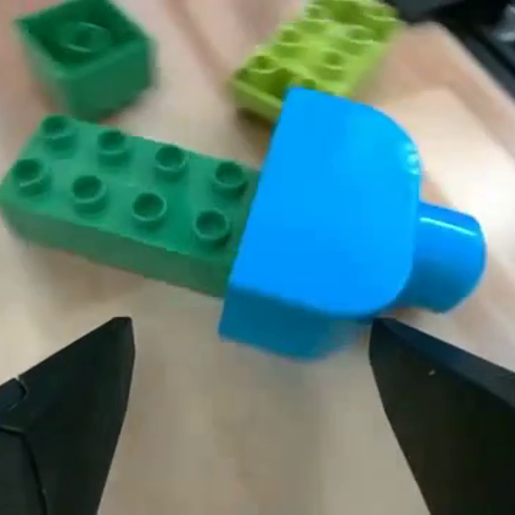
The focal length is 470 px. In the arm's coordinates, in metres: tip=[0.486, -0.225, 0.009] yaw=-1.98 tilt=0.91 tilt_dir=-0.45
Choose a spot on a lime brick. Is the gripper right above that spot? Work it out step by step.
Lime brick: pixel (320, 49)
Going straight down, the gripper lands at: (258, 342)
Error right in the image ≈ 0.024 m
Error up in the image ≈ 0.095 m
Image right, in the arm's axes = (cos(yaw), sin(yaw)) = (cos(-1.98), sin(-1.98)) = (-0.398, -0.917)
Image up, in the arm's axes = (-sin(yaw), cos(yaw)) = (0.917, -0.398)
Move = error right × image right + error up × image up = 0.024 × (-0.398, -0.917) + 0.095 × (0.917, -0.398) = (0.078, -0.060) m
Target = tip + move = (0.486, -0.225) + (0.078, -0.060) = (0.564, -0.285) m
Length of the move = √(0.078² + (-0.060)²) = 0.098 m
Lined up (within 0.02 m)? 0.098 ≥ 0.02, so no
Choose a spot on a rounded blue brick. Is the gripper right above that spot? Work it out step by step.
Rounded blue brick: pixel (327, 264)
Going straight down, the gripper lands at: (258, 342)
Error right in the image ≈ 0.011 m
Error up in the image ≈ 0.005 m
Image right, in the arm's axes = (cos(yaw), sin(yaw)) = (cos(-1.98), sin(-1.98)) = (-0.398, -0.917)
Image up, in the arm's axes = (-sin(yaw), cos(yaw)) = (0.917, -0.398)
Move = error right × image right + error up × image up = 0.011 × (-0.398, -0.917) + 0.005 × (0.917, -0.398) = (0.000, -0.012) m
Target = tip + move = (0.486, -0.225) + (0.000, -0.012) = (0.486, -0.237) m
Length of the move = √(0.000² + (-0.012)²) = 0.012 m
Lined up (within 0.02 m)? 0.012 < 0.02, so yes
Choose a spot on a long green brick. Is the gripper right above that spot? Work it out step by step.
Long green brick: pixel (129, 201)
Going straight down, the gripper lands at: (258, 342)
Error right in the image ≈ -0.032 m
Error up in the image ≈ 0.033 m
Image right, in the arm's axes = (cos(yaw), sin(yaw)) = (cos(-1.98), sin(-1.98)) = (-0.398, -0.917)
Image up, in the arm's axes = (-sin(yaw), cos(yaw)) = (0.917, -0.398)
Move = error right × image right + error up × image up = -0.032 × (-0.398, -0.917) + 0.033 × (0.917, -0.398) = (0.043, 0.016) m
Target = tip + move = (0.486, -0.225) + (0.043, 0.016) = (0.529, -0.209) m
Length of the move = √(0.043² + 0.016²) = 0.046 m
Lined up (within 0.02 m)? 0.046 ≥ 0.02, so no
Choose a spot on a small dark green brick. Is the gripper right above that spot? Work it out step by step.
Small dark green brick: pixel (85, 52)
Going straight down, the gripper lands at: (258, 342)
Error right in the image ≈ -0.050 m
Error up in the image ≈ 0.087 m
Image right, in the arm's axes = (cos(yaw), sin(yaw)) = (cos(-1.98), sin(-1.98)) = (-0.398, -0.917)
Image up, in the arm's axes = (-sin(yaw), cos(yaw)) = (0.917, -0.398)
Move = error right × image right + error up × image up = -0.050 × (-0.398, -0.917) + 0.087 × (0.917, -0.398) = (0.100, 0.011) m
Target = tip + move = (0.486, -0.225) + (0.100, 0.011) = (0.586, -0.214) m
Length of the move = √(0.100² + 0.011²) = 0.101 m
Lined up (within 0.02 m)? 0.101 ≥ 0.02, so no
